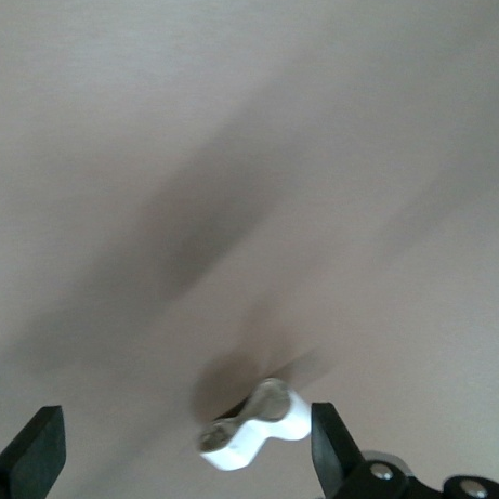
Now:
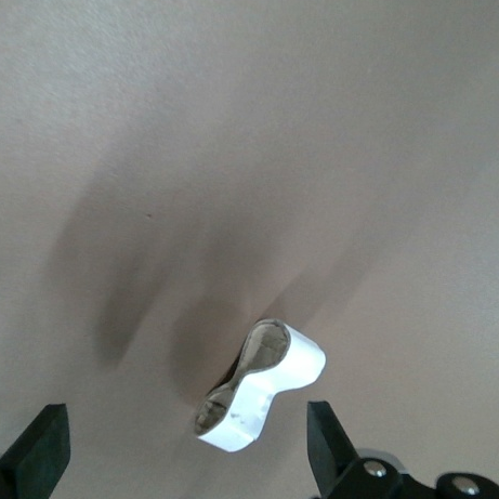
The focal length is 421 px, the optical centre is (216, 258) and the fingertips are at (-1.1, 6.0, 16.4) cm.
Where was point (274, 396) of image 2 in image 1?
[267, 439]
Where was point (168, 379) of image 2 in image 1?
[187, 401]
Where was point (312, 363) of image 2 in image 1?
[303, 423]
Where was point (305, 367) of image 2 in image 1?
[298, 426]
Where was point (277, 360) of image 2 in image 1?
[275, 419]
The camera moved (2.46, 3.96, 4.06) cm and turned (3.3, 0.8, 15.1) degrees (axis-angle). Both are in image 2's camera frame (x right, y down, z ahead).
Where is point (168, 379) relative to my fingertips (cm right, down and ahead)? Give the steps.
Match in image 1: (187, 401)
Lens distortion: small
Corrected for the turn = (187, 401) rotated by (-3.3, -0.8, -15.1) degrees = (223, 432)
Disparity in x = 223 - 168 = 55 px
Pixels from centre = 223 - 216 = 7 px
Depth = (focal length * move right - pixels from centre * move ahead) / disparity = (421 * 2.46 - 7 * 4.06) / 55 = (1035.66 - 28.42) / 55 = 1007.24 / 55 = 18.3 cm
Right of the camera = (x - centre x) * depth / focal length = (168 - 216) * 18.3 / 421 = -2.1 cm
Down from the camera = (y - centre y) * depth / focal length = (379 - 258) * 18.3 / 421 = 5.3 cm
Offset = (right, down, depth) - fingertips = (-2.1, 5.3, 18.3) - (-1.1, 6.0, 16.4) = (-1.0, -0.7, 1.9) cm
If I closed now, would that point be between the fingertips? no
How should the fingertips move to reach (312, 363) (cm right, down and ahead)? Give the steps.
Match in image 1: (303, 423)
Lens distortion: small
Corrected for the turn = (303, 423) rotated by (-3.3, -0.8, -15.1) degrees = (343, 422)
Disparity in y = 422 - 363 = 59 px
Pixels from centre = 422 - 258 = 164 px
Depth = (focal length * move down - pixels from centre * move ahead) / disparity = (421 * 3.96 - 164 * 4.06) / 59 = (1667.16 - 665.84) / 59 = 1001.32 / 59 = 17.0 cm
Right of the camera = (x - centre x) * depth / focal length = (312 - 216) * 17.0 / 421 = 3.9 cm
Down from the camera = (y - centre y) * depth / focal length = (363 - 258) * 17.0 / 421 = 4.2 cm
Offset = (right, down, depth) - fingertips = (3.9, 4.2, 17.0) - (-1.1, 6.0, 16.4) = (5.0, -1.8, 0.6) cm
If I closed now, would that point be between the fingertips? maybe
